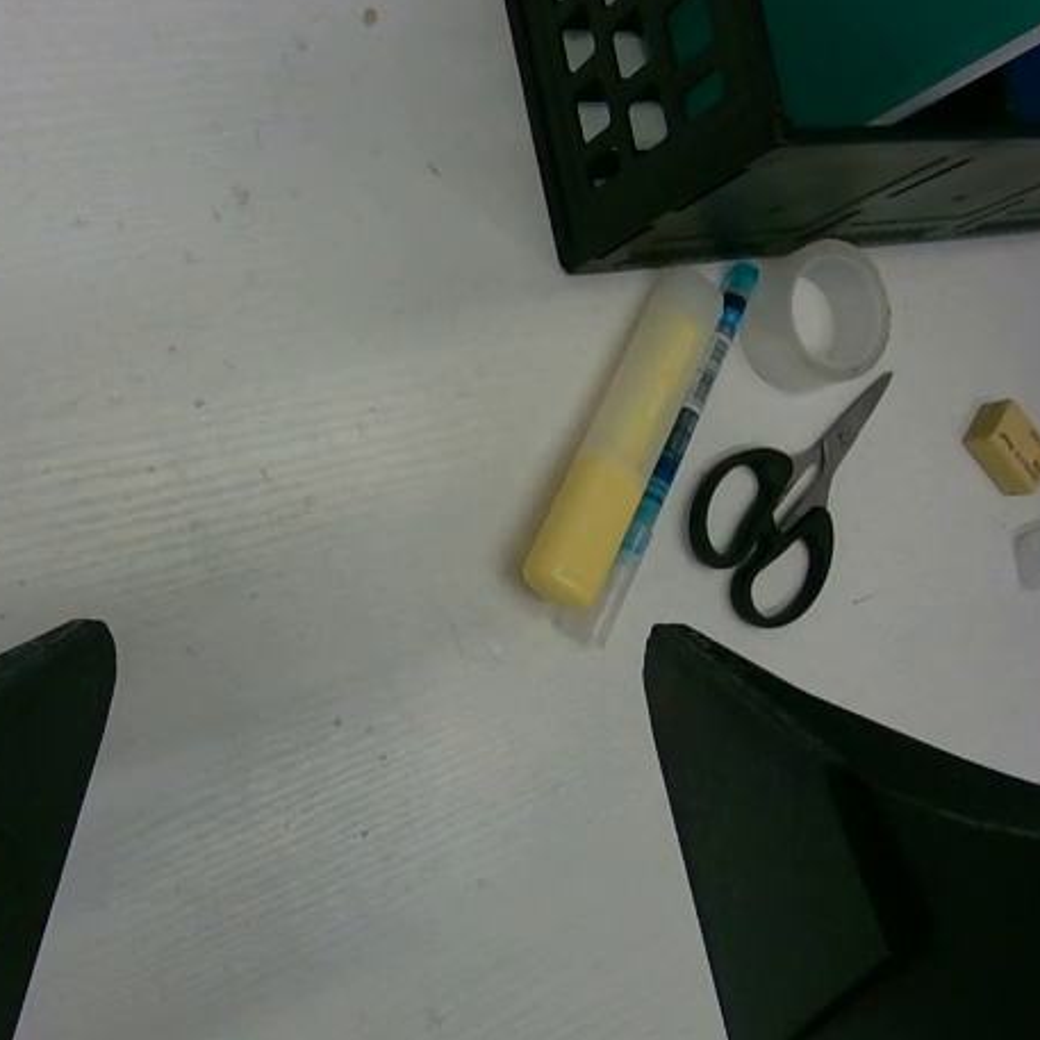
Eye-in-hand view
If the yellow highlighter seen at x=611, y=460 and the tape roll seen at x=820, y=317 were swept leftward together in the camera's view, which of the tape roll seen at x=820, y=317 or the yellow highlighter seen at x=611, y=460 would be at the back, liable to be bumped from behind?
=> the tape roll
If this photo were turned upside down, would the yellow highlighter seen at x=611, y=460 show up to the left or right of the small tan eraser seen at x=1009, y=444?
=> right
In which direction, right or left, would the blue pen seen at x=695, y=408 travel across the frame if it were brought toward the middle?
=> left
Moving leftward in the image from the small tan eraser seen at x=1009, y=444, is the gripper heading toward or away from the tape roll seen at x=820, y=317?
=> toward
